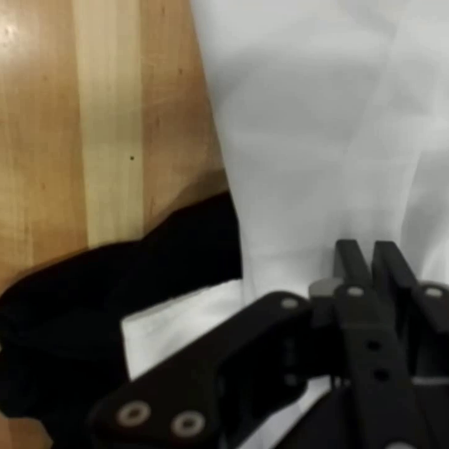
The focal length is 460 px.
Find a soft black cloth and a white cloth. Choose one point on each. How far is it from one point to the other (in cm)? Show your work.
Soft black cloth: pixel (58, 366), depth ≈ 21.3 cm
White cloth: pixel (424, 117), depth ≈ 18.1 cm
Difference in the image plane ≈ 19.4 cm
Depth difference = 21.3 − 18.1 = 3.2 cm
Distance = √(difference in the image plane² + depth difference²) = √(19.4² + 3.2²) = 19.7 cm
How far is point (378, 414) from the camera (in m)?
0.074
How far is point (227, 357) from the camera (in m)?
0.097
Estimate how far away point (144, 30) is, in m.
0.186
